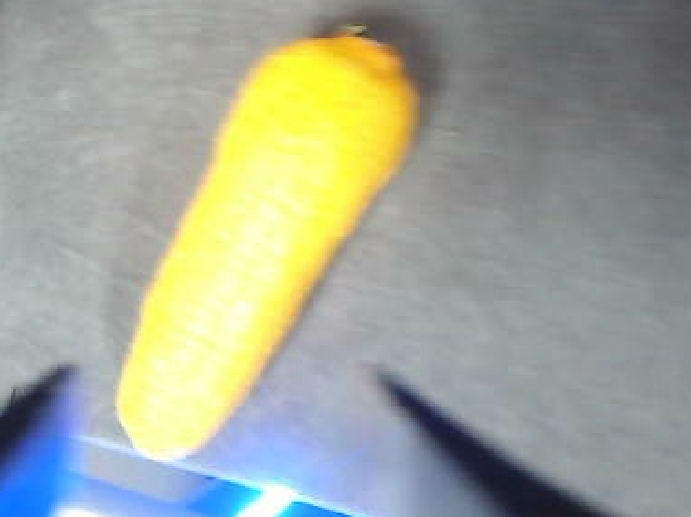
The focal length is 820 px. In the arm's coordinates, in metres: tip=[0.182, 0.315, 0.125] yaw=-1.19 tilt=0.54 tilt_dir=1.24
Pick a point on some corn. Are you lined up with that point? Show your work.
Corn: pixel (273, 243)
Spot straight below the gripper: (229, 384)
Error right in the picture ~ -0.024 m (measured parallel to the ground, though from here the point appears right of the landing spot)
Error up in the picture ~ 0.018 m
Picture right, in the arm's axes = (cos(yaw), sin(yaw)) = (cos(-1.19), sin(-1.19)) = (0.372, -0.928)
Picture up, in the arm's axes = (-sin(yaw), cos(yaw)) = (0.928, 0.372)
Move = error right * picture right + error up * picture up = -0.024 * (0.372, -0.928) + 0.018 * (0.928, 0.372) = (0.008, 0.029) m
New position = tip + move = (0.182, 0.315) + (0.008, 0.029) = (0.190, 0.344) m
Length of the move = sqrt(0.008**2 + 0.029**2) = 0.030 m
Lined up (within 0.02 m)? 0.030 >= 0.02, so no
